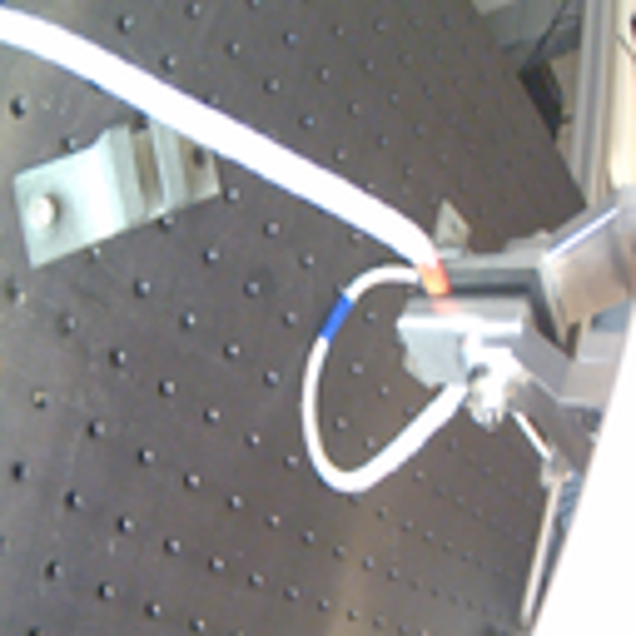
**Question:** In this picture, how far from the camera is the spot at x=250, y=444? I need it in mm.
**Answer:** Roughly 256 mm.

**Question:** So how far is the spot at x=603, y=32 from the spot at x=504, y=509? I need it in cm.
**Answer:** Roughly 44.7 cm.

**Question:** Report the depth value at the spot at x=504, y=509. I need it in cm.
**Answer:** Roughly 39.4 cm.

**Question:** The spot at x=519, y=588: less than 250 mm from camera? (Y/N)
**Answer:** N.

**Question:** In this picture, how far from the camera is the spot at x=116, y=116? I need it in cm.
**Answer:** Roughly 21.1 cm.

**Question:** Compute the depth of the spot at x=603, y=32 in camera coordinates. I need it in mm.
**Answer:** Roughly 542 mm.

